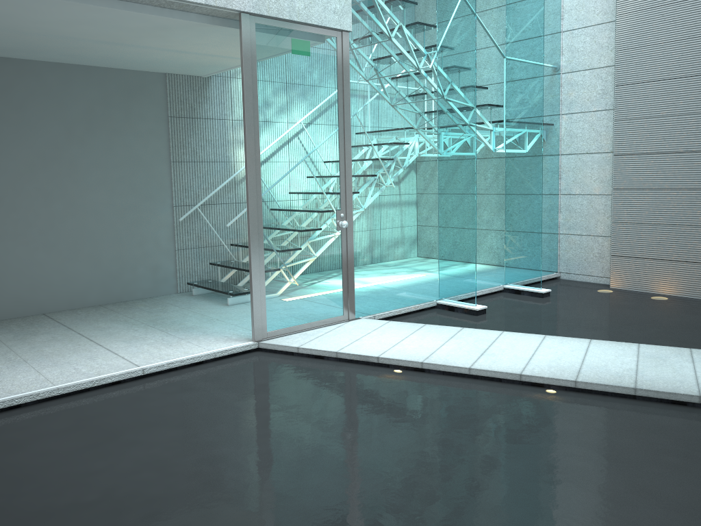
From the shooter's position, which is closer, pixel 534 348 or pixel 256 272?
pixel 534 348

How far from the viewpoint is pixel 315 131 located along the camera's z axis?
4.11 m

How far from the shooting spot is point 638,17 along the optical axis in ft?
17.5

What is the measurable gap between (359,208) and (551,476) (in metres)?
2.55

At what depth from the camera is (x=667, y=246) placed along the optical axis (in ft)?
17.4

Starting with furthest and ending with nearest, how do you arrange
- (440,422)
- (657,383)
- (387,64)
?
(387,64), (657,383), (440,422)

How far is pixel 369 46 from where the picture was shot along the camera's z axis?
438 cm

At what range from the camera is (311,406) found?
2933 millimetres

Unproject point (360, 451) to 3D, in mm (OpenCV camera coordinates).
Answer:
(40, 842, 2438)

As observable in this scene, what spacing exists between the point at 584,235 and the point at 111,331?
175 inches

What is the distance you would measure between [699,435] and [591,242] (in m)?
3.70

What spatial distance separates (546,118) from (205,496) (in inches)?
198

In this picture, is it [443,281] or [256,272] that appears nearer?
[256,272]

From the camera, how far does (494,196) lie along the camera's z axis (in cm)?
549

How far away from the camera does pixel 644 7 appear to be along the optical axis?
527cm

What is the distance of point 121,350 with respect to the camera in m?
3.77

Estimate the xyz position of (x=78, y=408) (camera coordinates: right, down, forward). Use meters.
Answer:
(-1.33, 0.82, 2.97)

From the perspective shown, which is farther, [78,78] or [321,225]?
[78,78]

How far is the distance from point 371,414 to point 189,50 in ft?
10.1

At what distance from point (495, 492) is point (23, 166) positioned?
4.28 meters

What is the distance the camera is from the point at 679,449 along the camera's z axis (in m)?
2.39

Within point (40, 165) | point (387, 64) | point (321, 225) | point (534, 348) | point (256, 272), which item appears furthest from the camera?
point (40, 165)

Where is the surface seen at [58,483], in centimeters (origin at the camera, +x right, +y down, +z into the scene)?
(-108, 89, 224)
